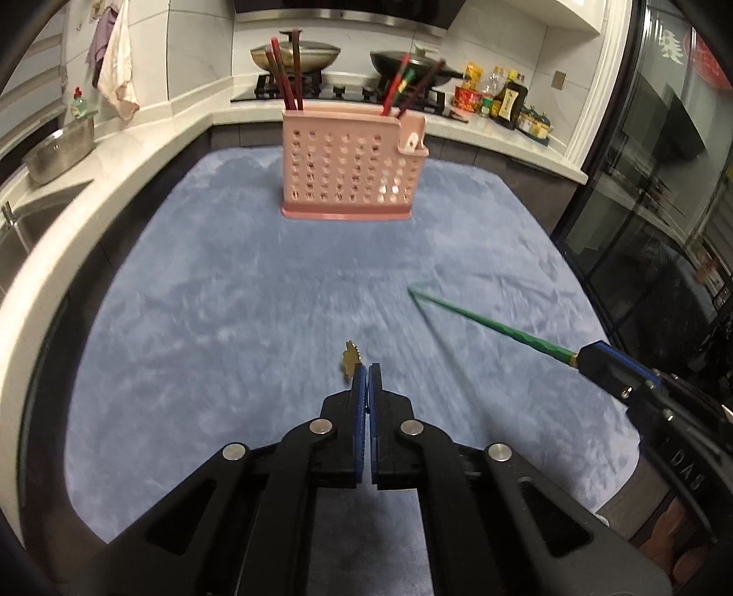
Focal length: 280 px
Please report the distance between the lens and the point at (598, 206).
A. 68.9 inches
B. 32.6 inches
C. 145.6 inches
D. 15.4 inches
B.
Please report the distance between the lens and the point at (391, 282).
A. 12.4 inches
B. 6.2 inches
A.
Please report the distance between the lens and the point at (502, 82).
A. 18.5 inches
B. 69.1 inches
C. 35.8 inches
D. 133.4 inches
C.
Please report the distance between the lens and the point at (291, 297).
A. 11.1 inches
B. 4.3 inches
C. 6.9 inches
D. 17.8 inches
A.
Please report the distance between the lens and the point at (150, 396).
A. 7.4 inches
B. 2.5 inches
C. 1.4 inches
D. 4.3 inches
A.
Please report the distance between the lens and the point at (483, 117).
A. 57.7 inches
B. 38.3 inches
B.
